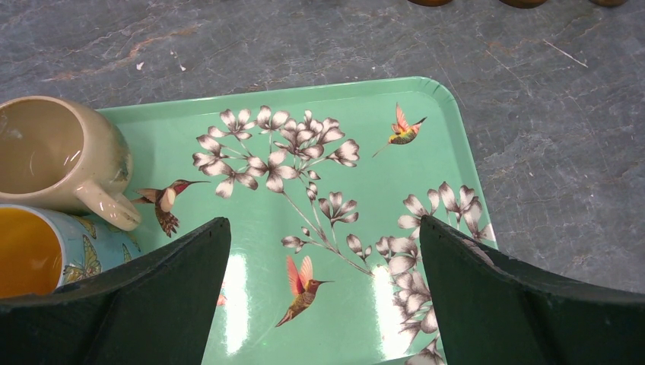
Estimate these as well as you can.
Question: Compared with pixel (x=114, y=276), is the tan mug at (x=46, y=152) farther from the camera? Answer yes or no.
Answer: Yes

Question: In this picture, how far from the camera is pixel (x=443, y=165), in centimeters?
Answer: About 37.7 cm

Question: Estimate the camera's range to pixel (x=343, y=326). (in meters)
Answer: About 0.323 m

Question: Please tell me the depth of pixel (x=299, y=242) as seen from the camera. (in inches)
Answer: About 13.3 in

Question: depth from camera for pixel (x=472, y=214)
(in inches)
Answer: About 14.3 in

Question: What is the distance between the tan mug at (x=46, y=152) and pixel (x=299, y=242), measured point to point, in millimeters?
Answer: About 255 mm

